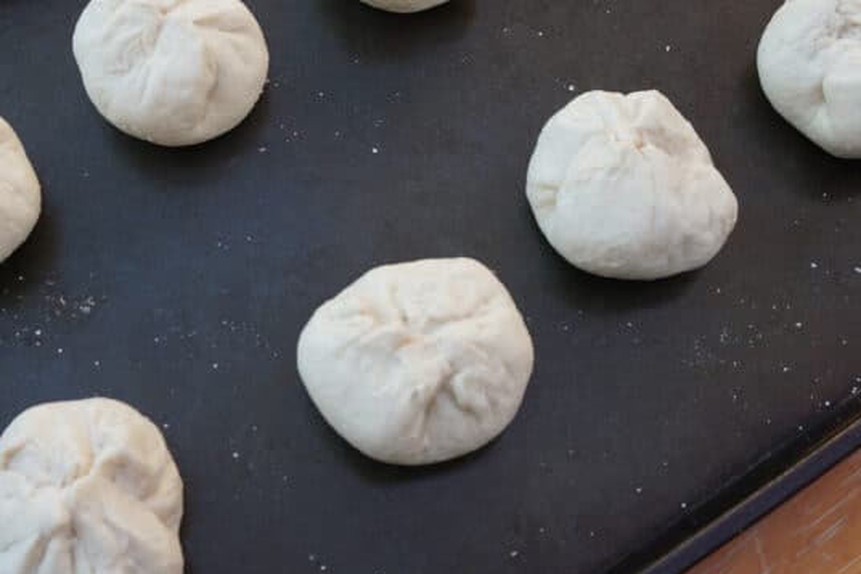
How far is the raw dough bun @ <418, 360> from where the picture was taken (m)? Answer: 0.48 m.
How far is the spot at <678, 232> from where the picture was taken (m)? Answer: 0.50 m.
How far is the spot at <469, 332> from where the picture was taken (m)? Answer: 0.48 m.
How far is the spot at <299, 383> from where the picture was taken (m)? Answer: 0.50 m.
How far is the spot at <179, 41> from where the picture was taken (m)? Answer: 0.52 m.
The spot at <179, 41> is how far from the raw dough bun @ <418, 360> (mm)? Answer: 126 mm.
